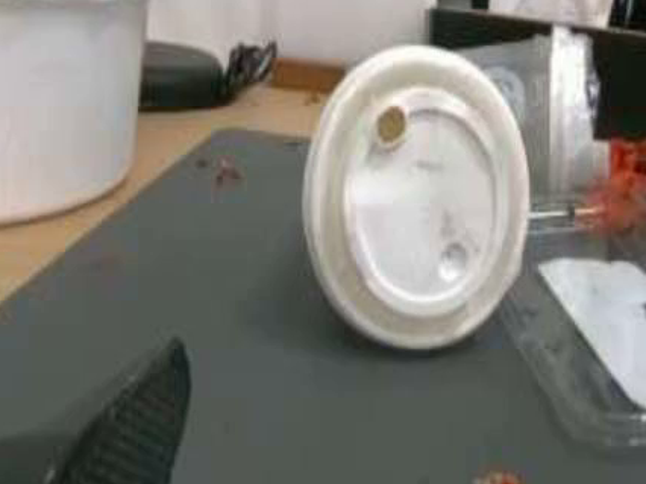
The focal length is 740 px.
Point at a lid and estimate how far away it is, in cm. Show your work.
Position in the image: (416, 185)
Edges: (304, 198), (528, 198)
Apparent span = 528 - 304 = 224 px
Actual span: about 8.7 cm
Distance = focal length * actual span / apparent span = 740 * 8.7 / 224 = 28.7 cm
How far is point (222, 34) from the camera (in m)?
0.787
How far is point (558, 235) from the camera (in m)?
0.414
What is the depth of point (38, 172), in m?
0.368
